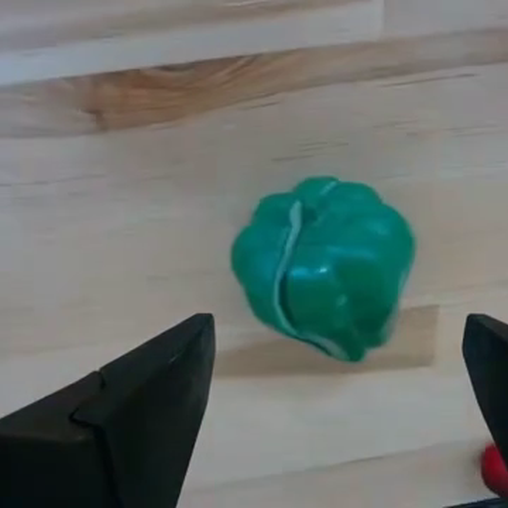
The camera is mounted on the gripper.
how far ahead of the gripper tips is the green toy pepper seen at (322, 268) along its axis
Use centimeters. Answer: 1.4 cm
